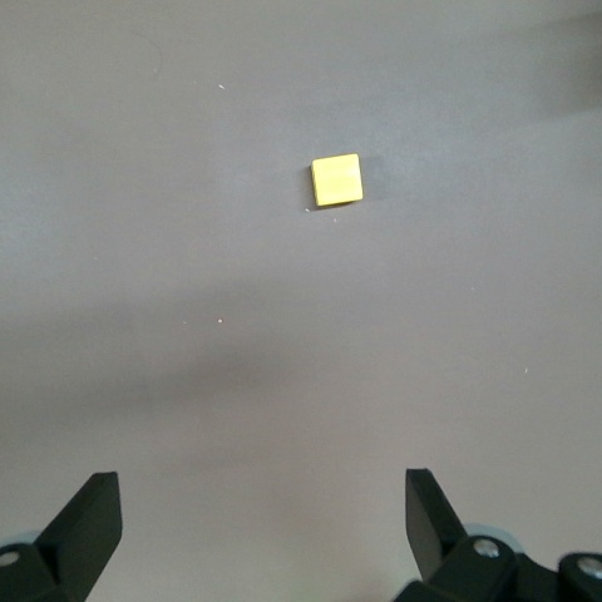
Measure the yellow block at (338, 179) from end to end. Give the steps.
Actual size ≈ 5.2 cm
Opposite edges: (313, 183), (360, 176)
Size in the image = √((360 − 313)² + (183 − 176)²) = 48 px
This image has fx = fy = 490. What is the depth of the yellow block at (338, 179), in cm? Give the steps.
Distance from the camera = focal length × actual size / size in the image = 490 × 5.2 / 48 = 53.1 cm
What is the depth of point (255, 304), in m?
0.603
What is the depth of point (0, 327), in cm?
61.1
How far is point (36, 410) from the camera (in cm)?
63.0
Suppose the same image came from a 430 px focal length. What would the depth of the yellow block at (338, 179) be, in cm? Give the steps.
Distance from the camera = focal length × actual size / size in the image = 430 × 5.2 / 48 = 46.6 cm
